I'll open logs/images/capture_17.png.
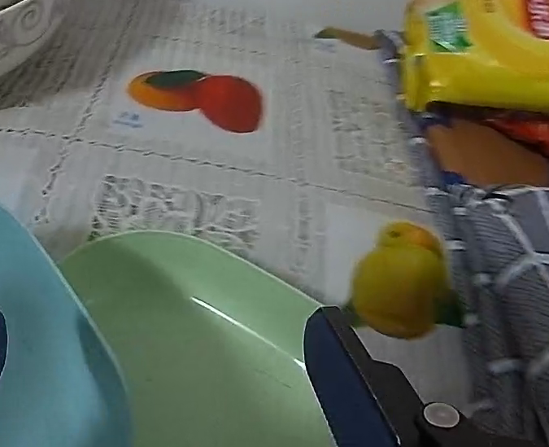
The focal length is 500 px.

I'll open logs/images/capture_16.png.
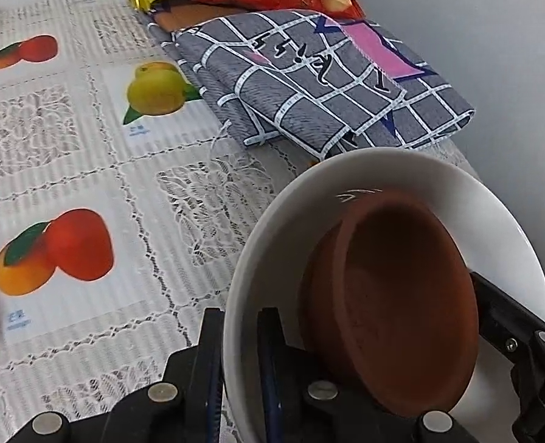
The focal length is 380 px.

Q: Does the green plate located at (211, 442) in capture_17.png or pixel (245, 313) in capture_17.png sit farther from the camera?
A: pixel (245, 313) in capture_17.png
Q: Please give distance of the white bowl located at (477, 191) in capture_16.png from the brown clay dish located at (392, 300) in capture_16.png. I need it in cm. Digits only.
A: 5.3
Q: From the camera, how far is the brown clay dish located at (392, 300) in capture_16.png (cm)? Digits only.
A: 12.3
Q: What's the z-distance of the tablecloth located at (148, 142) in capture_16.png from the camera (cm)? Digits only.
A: 27.6
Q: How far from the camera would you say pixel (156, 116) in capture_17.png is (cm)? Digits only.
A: 27.7
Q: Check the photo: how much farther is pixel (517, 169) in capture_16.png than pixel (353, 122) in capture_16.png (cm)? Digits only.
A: 14.5
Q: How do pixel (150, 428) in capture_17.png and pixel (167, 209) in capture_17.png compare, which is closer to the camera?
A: pixel (150, 428) in capture_17.png
